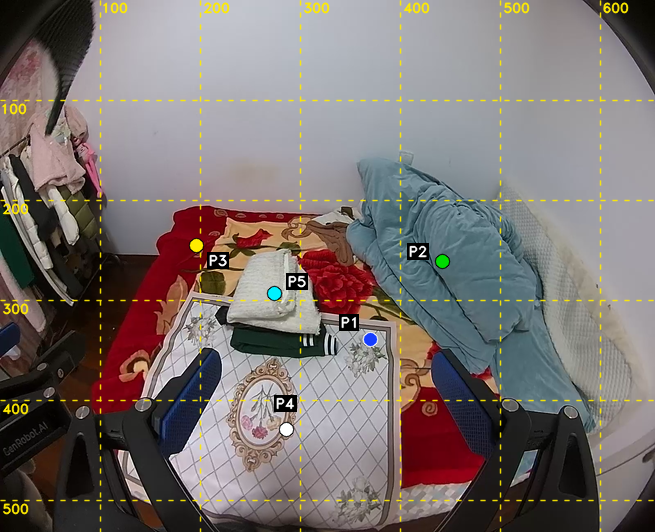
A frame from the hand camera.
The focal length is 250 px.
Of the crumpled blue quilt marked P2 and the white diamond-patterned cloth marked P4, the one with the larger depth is the crumpled blue quilt.
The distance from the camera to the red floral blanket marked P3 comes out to 127.4 cm.
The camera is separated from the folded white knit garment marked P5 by 88.5 cm.
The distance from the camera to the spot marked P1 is 98.7 cm.
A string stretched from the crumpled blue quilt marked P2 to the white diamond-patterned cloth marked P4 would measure 86.5 cm.
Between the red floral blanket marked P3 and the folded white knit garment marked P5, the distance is 71.5 cm.
